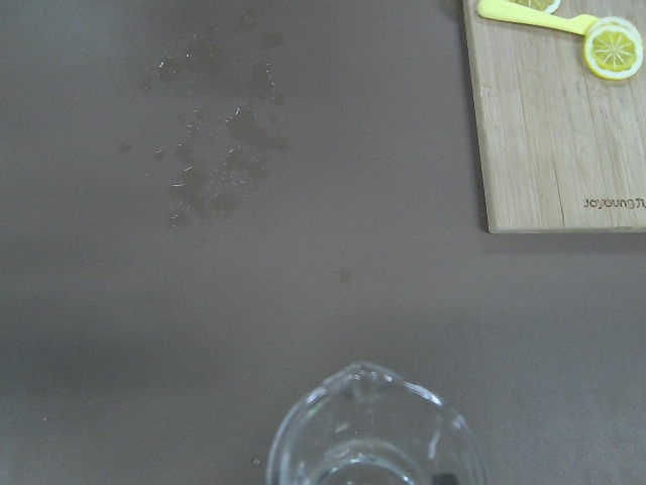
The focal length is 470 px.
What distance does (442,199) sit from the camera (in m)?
0.45

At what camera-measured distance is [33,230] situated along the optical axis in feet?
1.44

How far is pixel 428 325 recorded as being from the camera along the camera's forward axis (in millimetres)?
416

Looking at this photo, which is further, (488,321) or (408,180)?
(408,180)

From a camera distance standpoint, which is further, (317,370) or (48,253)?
(48,253)

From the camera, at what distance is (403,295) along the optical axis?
0.42 meters

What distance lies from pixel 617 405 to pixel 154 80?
534 millimetres

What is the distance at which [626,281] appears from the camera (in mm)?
428

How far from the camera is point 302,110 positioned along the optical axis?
477mm

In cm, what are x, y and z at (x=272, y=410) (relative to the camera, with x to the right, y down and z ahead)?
(-4.4, 14.4, 39.5)

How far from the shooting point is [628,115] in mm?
456

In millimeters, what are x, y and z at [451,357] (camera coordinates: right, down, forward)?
(111, 102, 408)

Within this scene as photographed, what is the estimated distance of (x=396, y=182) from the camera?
1.492 ft

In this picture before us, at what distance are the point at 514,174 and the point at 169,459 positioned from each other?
39.5 centimetres

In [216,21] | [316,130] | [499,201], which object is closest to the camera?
[499,201]

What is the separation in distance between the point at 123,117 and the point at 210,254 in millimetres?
173

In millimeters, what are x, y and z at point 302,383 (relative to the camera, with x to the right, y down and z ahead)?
(-19, 122, 401)

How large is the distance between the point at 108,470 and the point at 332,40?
0.46 meters

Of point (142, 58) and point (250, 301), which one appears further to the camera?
point (142, 58)

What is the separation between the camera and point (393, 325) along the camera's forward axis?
0.42 metres

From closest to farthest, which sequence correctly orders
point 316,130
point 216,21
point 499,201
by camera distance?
point 499,201, point 316,130, point 216,21

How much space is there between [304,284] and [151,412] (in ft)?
0.55

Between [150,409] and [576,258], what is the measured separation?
404mm
